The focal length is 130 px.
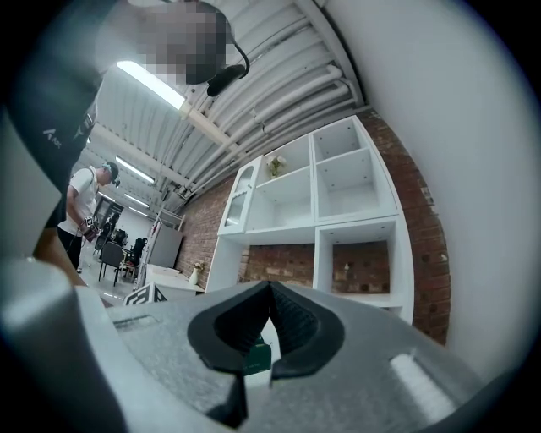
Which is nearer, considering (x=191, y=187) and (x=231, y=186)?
(x=231, y=186)

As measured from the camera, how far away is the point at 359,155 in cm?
49.3

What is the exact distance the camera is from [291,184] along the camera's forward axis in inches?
31.20

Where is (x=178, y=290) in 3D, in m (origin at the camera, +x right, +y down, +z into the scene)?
(-1.020, 0.827, 1.112)

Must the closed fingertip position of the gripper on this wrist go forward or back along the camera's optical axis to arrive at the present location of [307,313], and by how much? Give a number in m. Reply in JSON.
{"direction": "back", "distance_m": 0.049}

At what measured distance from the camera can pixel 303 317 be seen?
2.34 inches

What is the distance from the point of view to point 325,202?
609 mm

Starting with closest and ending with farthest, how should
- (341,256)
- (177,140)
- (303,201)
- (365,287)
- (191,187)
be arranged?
1. (365,287)
2. (341,256)
3. (303,201)
4. (177,140)
5. (191,187)

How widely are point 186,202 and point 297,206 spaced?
4.038m

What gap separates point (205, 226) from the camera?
2036 millimetres

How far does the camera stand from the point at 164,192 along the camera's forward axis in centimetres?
353.0

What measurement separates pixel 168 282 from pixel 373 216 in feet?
6.116

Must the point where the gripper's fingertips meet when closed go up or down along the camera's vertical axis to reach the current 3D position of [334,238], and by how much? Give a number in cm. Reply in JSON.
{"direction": "down", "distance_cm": 4.4}

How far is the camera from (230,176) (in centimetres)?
228.0

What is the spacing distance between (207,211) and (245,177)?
158.3cm

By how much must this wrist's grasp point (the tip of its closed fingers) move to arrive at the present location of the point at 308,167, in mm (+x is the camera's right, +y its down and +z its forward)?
(207, -311, 541)

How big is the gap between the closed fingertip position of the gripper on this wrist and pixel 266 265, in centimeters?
88.9

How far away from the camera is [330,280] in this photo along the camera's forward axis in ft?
1.707

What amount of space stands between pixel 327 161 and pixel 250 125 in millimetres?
1268

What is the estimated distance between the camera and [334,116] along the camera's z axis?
3.725 feet

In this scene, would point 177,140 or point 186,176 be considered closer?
point 177,140

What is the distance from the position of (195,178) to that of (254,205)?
2371 mm

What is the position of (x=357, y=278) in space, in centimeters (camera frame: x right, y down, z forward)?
(44.1, 31.8, 53.5)

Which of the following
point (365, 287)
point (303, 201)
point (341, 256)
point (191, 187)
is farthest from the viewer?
point (191, 187)

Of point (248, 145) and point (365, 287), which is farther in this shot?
point (248, 145)

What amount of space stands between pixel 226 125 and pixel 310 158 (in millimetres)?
1850

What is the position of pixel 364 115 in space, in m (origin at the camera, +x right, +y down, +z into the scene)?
(0.961, -1.031, 0.926)
